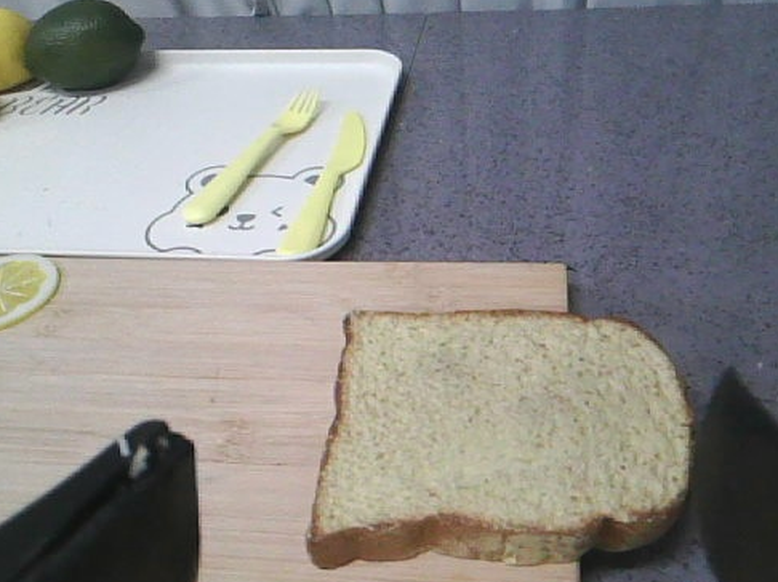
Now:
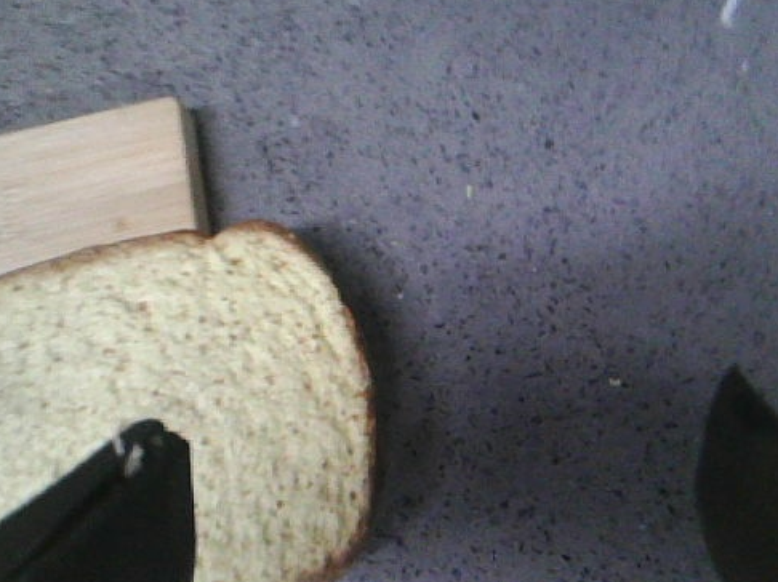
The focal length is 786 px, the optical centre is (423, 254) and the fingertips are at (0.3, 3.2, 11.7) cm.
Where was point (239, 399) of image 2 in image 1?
[601, 405]
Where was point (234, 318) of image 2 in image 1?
[602, 363]
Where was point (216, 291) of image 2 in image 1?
[592, 348]
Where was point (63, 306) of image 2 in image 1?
[494, 333]
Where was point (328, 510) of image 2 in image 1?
[656, 481]
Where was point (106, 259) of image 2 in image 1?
[524, 317]
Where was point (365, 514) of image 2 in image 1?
[683, 492]
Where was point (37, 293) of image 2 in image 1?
[479, 324]
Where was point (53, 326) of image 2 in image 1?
[486, 341]
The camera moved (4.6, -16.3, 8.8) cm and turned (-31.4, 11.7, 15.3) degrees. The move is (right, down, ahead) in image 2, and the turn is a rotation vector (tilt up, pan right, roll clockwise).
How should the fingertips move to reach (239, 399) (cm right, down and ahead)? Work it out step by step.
Match in image 1: (601, 405)
Lens distortion: small
With the camera's turn undone = (601, 405) rotated by (31.4, -11.7, -15.3) degrees = (415, -68)
Parallax in y = -68 - 399 = -467 px
Pixels from centre = -68 - 254 = -322 px
Depth = (focal length * move down - pixels from centre * move ahead) / parallax = (786 * (-16.3) - (-322) * 8.8) / (-467) = (-12811.8 - (-2833.6)) / (-467) = -9978.2 / (-467) = 21.4 cm
Right of the camera = (x - centre x) * depth / focal length = (239 - 423) * 21.4 / 786 = -5.0 cm
Down from the camera = (y - centre y) * depth / focal length = (399 - 254) * 21.4 / 786 = 3.9 cm
Offset = (right, down, depth) - fingertips = (-5.0, 3.9, 21.4) - (0.3, 3.2, 11.7) = (-5.3, 0.7, 9.7) cm
Between the fingers? no
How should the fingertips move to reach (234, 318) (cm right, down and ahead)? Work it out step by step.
Match in image 1: (602, 363)
Lens distortion: small
With the camera's turn undone = (602, 363) rotated by (31.4, -11.7, -15.3) degrees = (407, -115)
Parallax in y = -115 - 318 = -433 px
Pixels from centre = -115 - 254 = -369 px
Depth = (focal length * move down - pixels from centre * move ahead) / parallax = (786 * (-16.3) - (-369) * 8.8) / (-433) = (-12811.8 - (-3247.2)) / (-433) = -9564.6 / (-433) = 22.1 cm
Right of the camera = (x - centre x) * depth / focal length = (234 - 423) * 22.1 / 786 = -5.3 cm
Down from the camera = (y - centre y) * depth / focal length = (318 - 254) * 22.1 / 786 = 1.8 cm
Offset = (right, down, depth) - fingertips = (-5.3, 1.8, 22.1) - (0.3, 3.2, 11.7) = (-5.6, -1.4, 10.4) cm
Between the fingers? no
